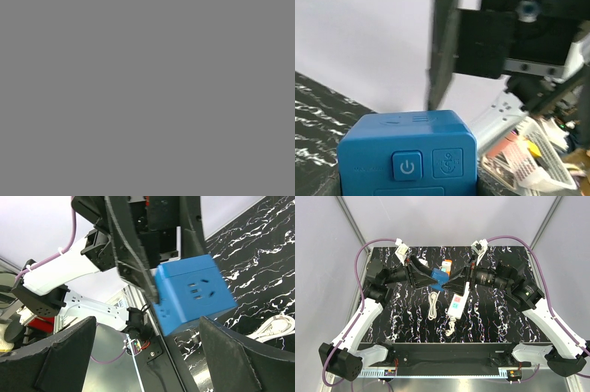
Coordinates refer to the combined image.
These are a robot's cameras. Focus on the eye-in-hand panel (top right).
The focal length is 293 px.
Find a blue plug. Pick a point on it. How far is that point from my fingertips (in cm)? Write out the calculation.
Where the fingertips would meet: pixel (411, 174), depth ≈ 14.9 cm
Blue plug: pixel (408, 182), depth ≈ 12.5 cm
Forward = object depth − fingertip depth = 12.5 − 14.9 = -2.4 cm
Right of the fingertips ≈ -0.1 cm
Down from the fingertips ≈ 0.1 cm
Distance = √(forward² + right² + down²) = √((-2.4)² + (-0.1)² + 0.1²) = 2.4 cm
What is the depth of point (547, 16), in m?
0.208
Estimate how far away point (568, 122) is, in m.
1.489
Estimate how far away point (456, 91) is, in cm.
86.3
